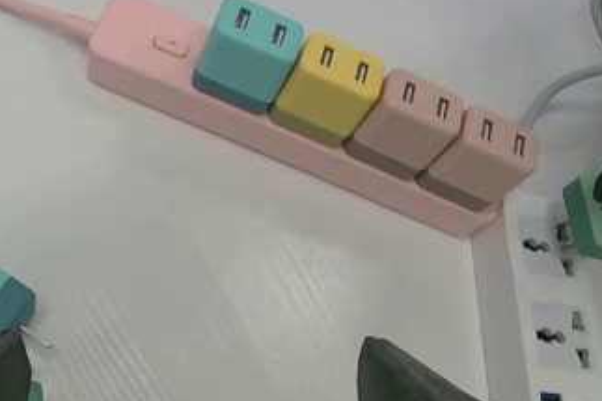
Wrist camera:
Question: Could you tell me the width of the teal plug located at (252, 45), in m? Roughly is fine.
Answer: Probably around 0.04 m.

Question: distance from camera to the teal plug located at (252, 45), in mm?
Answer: Depth: 324 mm.

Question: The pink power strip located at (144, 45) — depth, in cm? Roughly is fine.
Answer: Its depth is about 36 cm.

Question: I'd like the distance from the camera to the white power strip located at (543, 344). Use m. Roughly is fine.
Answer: Around 0.36 m.

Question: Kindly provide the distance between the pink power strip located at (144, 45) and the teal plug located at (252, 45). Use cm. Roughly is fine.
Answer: It comes to 7 cm.

